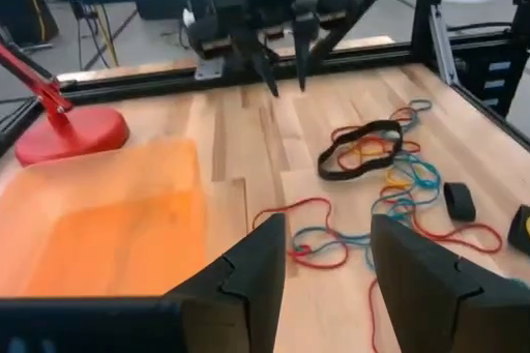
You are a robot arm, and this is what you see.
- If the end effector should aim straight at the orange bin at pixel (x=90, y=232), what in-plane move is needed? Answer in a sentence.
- Getting the TCP in line with the orange bin at pixel (x=90, y=232) takes 237 millimeters left and 131 millimeters down.
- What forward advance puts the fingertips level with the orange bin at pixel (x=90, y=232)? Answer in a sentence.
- Along the gripper's pointing direction, the orange bin at pixel (x=90, y=232) lies ahead of the fingertips by 219 millimeters.
